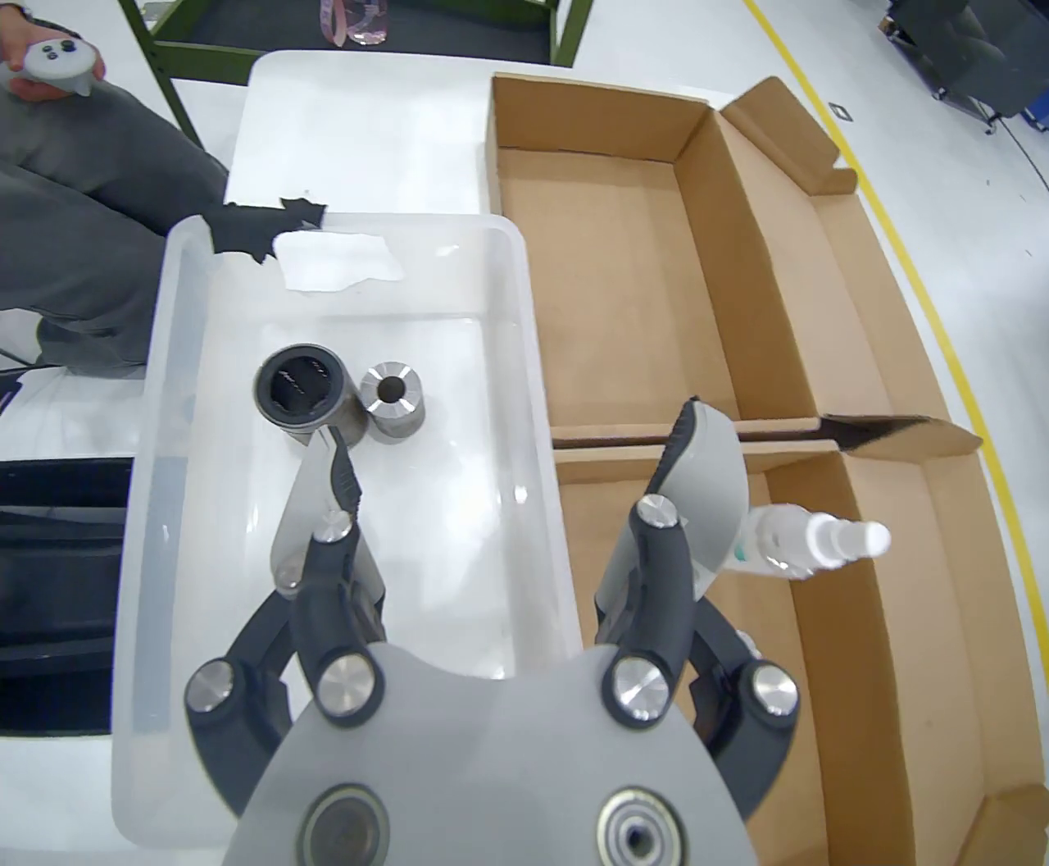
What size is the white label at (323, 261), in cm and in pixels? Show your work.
Actual size ≈ 7.3 cm
Endpoints: (278, 261), (397, 261)
Apparent size = 397 - 278 = 119 px
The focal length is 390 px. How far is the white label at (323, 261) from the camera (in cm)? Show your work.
Depth = focal length * actual size / apparent size = 390 * 7.3 / 119 = 23.9 cm
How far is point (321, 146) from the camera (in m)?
0.358
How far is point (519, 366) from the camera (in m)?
0.231
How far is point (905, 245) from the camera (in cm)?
146.4
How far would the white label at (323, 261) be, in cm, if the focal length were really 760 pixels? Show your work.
Depth = focal length * actual size / apparent size = 760 * 7.3 / 119 = 46.6 cm
